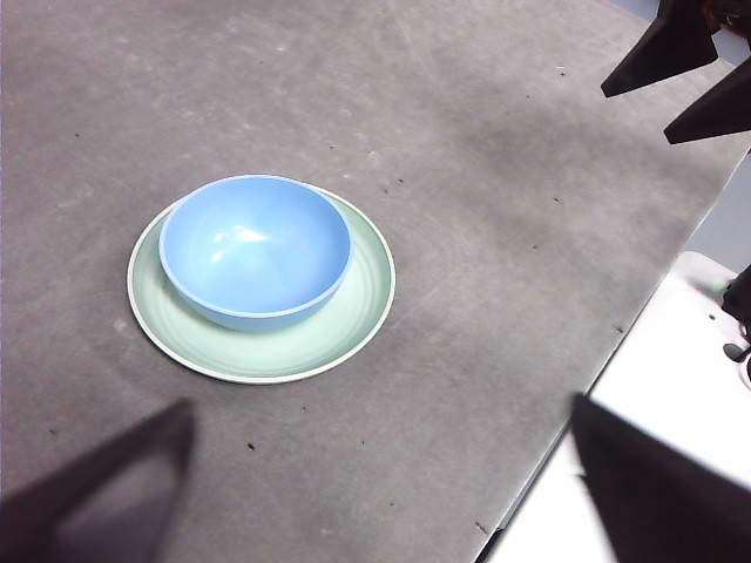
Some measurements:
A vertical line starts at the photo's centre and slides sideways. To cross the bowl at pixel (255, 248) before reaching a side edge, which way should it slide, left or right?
Left.
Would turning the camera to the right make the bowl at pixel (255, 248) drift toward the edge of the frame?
Yes.
